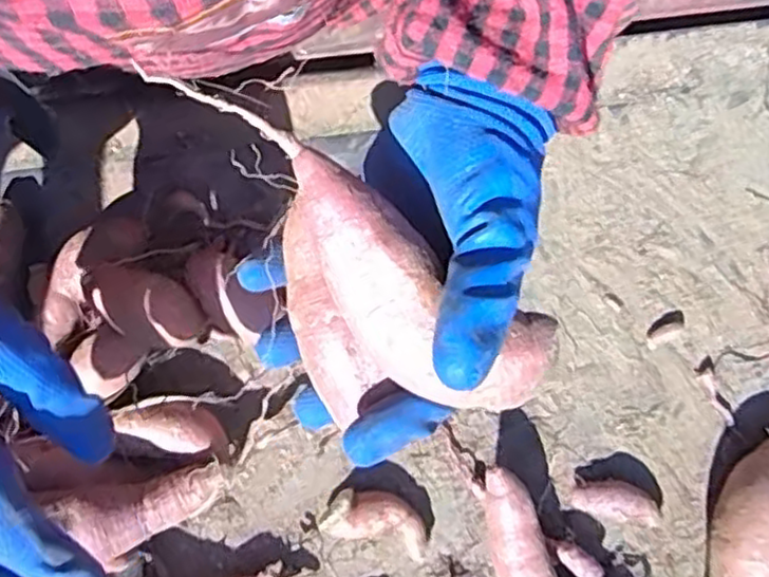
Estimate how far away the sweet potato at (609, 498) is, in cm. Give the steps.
Edge pixels: (568, 497), (659, 507)
True span ≈ 5.0 cm
Span in the image = sqrt((659 - 568)^2 + (507 - 497)^2) = 92 px
Focal length ≈ 750 px
Distance = focal length * true span / span in the image = 750 * 5.0 / 92 = 40.8 cm
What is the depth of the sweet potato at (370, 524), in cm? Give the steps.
Edge pixels: (322, 515), (427, 545)
True span ≈ 6.1 cm
Span in the image = sqrt((427 - 322)^2 + (545 - 515)^2) = 109 px
Distance = focal length * true span / span in the image = 750 * 6.1 / 109 = 42.0 cm
